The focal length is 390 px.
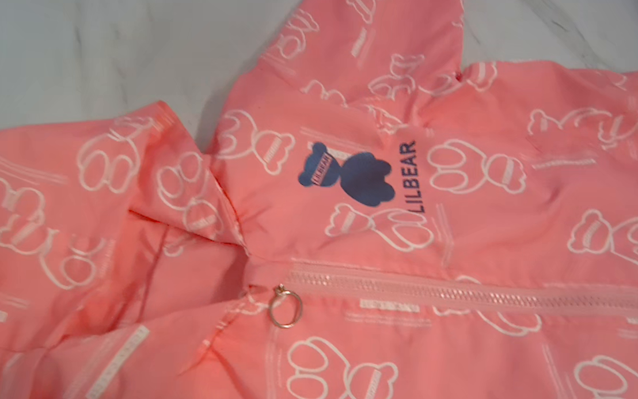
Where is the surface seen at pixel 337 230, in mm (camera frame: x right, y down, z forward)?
(11, 21, 269)

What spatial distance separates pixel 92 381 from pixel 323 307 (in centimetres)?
13.6

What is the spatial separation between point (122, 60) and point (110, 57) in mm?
12

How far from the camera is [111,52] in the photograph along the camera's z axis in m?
0.355

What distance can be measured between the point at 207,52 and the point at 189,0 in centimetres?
7.7

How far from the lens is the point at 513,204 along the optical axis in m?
0.302

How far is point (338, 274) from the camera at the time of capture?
254mm

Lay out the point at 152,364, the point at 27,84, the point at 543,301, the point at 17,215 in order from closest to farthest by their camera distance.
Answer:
1. the point at 152,364
2. the point at 17,215
3. the point at 543,301
4. the point at 27,84

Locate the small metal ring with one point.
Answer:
(285,306)

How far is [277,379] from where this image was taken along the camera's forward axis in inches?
8.64

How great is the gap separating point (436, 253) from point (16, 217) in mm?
271

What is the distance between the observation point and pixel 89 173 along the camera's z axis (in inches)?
9.74

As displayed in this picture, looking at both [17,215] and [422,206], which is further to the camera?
[422,206]

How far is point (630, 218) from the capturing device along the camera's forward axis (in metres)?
0.309

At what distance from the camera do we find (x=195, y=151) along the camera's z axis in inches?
10.89

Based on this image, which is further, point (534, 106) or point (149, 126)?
point (534, 106)

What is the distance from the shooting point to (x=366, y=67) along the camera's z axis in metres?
0.356

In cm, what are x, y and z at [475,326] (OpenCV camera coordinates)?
(9.6, 7.5, 24.8)
